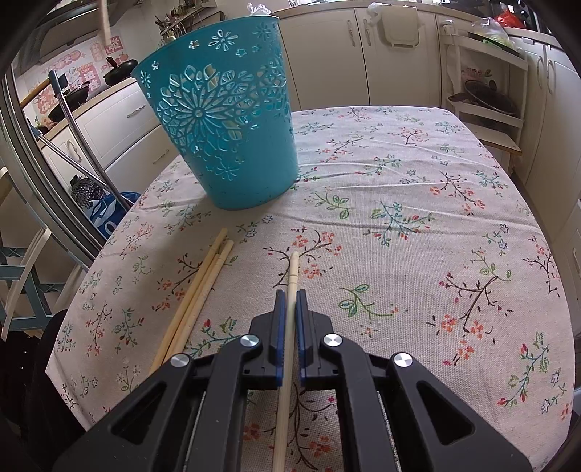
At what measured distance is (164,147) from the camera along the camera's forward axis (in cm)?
111.3

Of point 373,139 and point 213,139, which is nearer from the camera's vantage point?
point 213,139

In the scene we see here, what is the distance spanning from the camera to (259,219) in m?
0.19

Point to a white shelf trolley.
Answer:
[491, 113]

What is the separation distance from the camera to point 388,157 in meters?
0.21

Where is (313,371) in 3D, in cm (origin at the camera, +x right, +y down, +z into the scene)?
(0.7, 4.3, 6.6)

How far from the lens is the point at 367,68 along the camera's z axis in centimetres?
76.1

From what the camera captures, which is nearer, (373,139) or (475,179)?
(475,179)

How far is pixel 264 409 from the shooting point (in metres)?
0.09

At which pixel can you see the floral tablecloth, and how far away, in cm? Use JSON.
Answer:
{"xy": [417, 225], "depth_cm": 14.5}

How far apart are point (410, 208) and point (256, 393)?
167 millimetres

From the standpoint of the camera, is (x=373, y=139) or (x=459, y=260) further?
(x=373, y=139)

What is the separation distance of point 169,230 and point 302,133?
0.22m

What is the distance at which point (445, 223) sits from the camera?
0.455ft

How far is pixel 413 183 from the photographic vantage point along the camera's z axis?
17.4cm

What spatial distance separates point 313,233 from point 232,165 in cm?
8.4

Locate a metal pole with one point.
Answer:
(79, 135)

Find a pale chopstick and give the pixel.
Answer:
(288,344)

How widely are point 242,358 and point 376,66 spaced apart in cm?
116.2

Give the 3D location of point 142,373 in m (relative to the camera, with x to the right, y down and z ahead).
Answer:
(-0.107, 0.093, 0.112)

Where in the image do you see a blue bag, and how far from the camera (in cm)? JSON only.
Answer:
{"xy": [105, 214], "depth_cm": 53.1}

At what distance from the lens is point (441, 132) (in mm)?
224
